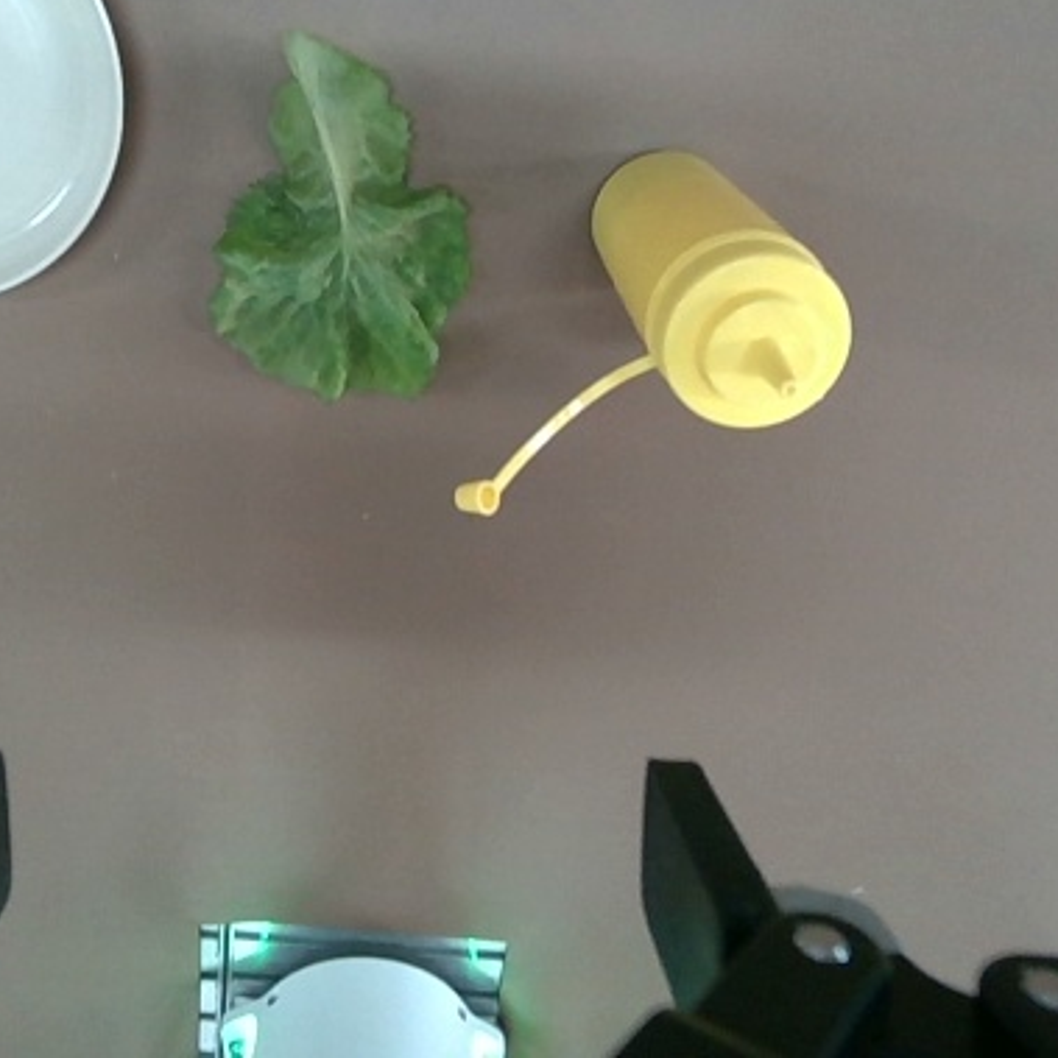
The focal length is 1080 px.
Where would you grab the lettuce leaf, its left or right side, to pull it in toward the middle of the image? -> right
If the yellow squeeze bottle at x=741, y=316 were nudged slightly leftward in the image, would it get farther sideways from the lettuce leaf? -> no
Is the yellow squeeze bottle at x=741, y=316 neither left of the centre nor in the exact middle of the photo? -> yes
